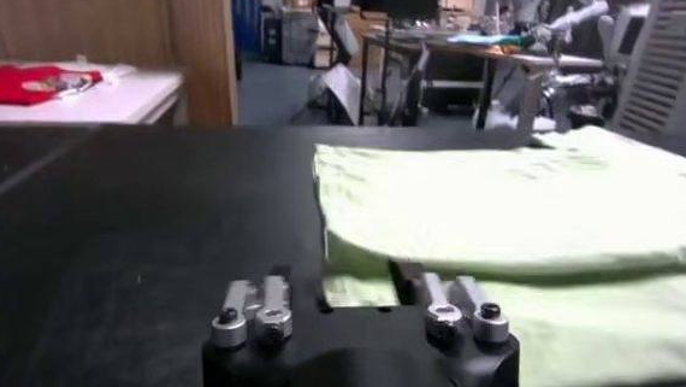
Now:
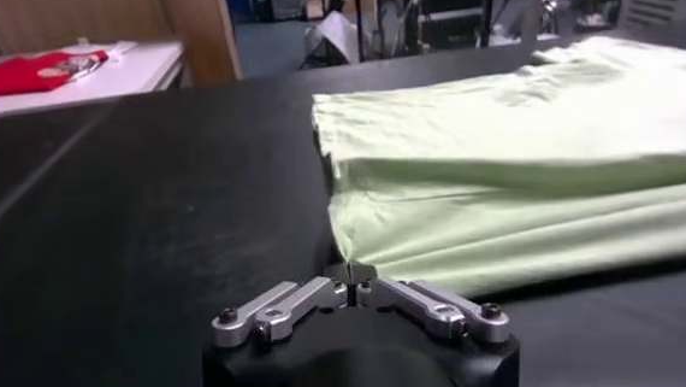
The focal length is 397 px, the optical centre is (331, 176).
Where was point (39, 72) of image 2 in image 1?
[23, 85]
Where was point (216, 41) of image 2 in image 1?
[217, 78]
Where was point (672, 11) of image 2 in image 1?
[666, 117]
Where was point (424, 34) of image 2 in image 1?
[424, 98]
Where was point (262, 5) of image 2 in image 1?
[273, 47]
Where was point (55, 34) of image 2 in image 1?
[58, 46]
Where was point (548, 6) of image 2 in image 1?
[546, 92]
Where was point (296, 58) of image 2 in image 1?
[298, 102]
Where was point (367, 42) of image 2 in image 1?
[369, 98]
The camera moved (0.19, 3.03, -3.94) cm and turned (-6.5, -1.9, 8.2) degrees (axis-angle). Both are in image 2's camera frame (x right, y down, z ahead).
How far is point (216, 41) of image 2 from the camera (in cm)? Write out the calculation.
Same point in image 1: (217, 78)
Lens distortion: small
With the camera's turn undone = (217, 78) rotated by (6.5, 1.9, -8.2) degrees = (211, 47)
Disparity in y = 47 - 41 = 6 px, too small to triangulate
Depth by eye ≈ 103.4 cm
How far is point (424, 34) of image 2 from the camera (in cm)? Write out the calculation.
Same point in image 1: (424, 98)
Lens distortion: small
With the camera's turn undone = (424, 98) rotated by (6.5, 1.9, -8.2) degrees = (425, 35)
Disparity in x = 425 - 424 = 1 px, too small to triangulate
Depth by eye ≈ 394.7 cm
